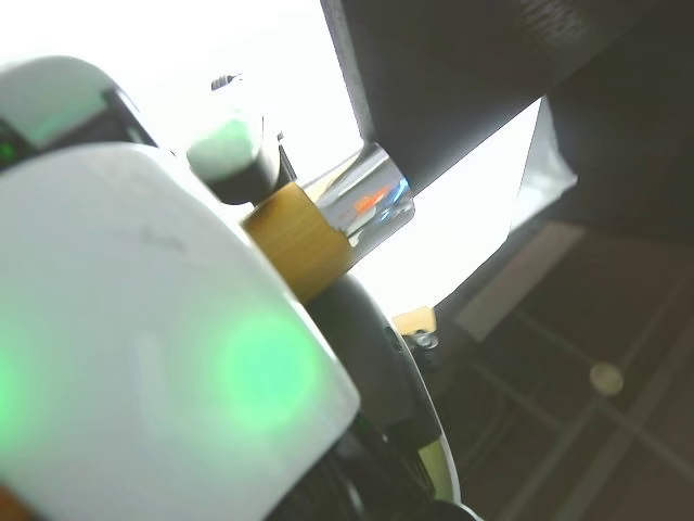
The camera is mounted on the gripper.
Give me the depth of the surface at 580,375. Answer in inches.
72.0 inches

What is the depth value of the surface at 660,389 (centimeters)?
173.1 centimeters

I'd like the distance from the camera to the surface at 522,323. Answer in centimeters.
197.0 centimeters

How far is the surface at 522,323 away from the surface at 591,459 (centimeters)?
72.5 centimeters

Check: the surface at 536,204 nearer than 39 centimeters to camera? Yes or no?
no

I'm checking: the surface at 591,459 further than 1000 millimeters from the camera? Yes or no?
yes

